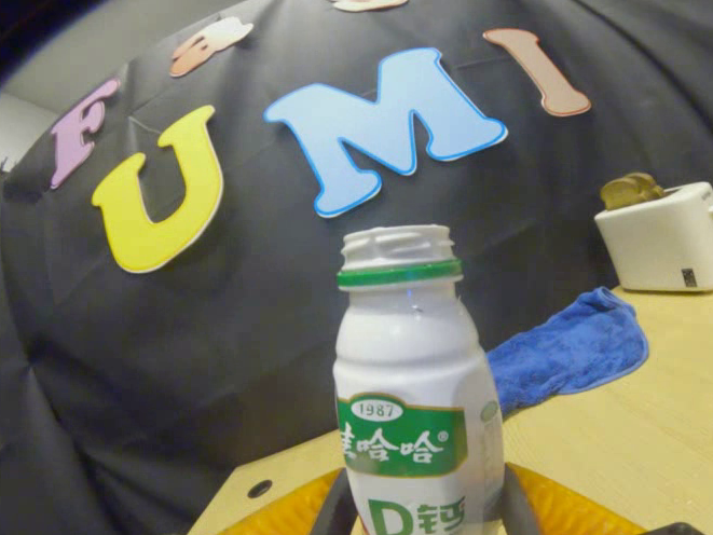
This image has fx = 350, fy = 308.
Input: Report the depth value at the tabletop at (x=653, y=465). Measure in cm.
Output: 14.9cm
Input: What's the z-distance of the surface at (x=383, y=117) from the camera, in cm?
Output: 59.3cm
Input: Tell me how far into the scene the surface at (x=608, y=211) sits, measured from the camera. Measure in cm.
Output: 48.6cm
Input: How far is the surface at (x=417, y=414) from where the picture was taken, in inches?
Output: 3.3in
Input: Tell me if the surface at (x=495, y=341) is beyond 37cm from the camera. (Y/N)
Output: Y
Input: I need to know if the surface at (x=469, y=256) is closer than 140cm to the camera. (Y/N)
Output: Y
